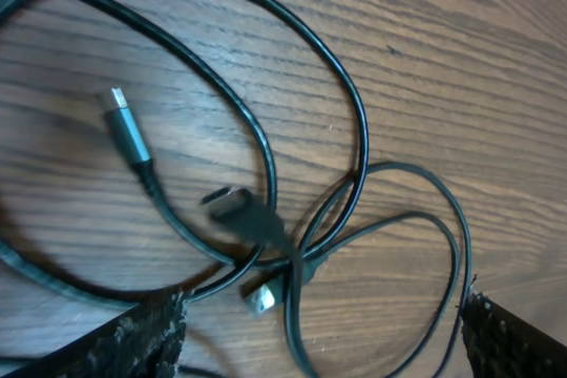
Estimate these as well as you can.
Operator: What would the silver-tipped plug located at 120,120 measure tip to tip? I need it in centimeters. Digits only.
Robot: 2.8
